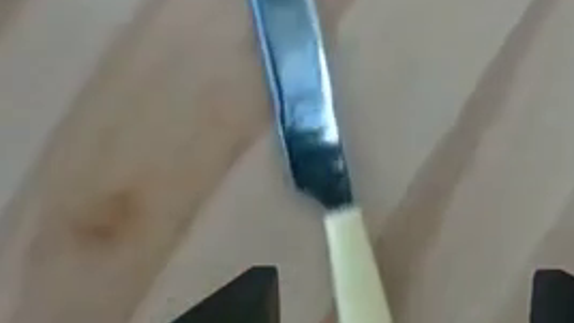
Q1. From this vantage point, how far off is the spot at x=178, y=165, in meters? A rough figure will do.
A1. The spot at x=178, y=165 sits about 0.18 m away.

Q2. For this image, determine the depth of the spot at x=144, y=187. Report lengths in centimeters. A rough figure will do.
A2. Around 18 cm.

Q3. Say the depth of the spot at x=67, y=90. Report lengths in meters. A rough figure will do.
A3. 0.18 m.

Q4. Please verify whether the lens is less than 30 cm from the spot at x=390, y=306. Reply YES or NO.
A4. YES

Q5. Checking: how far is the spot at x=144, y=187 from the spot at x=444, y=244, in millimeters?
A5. That's roughly 89 mm.

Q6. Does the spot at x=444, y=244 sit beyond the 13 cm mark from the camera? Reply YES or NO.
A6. YES

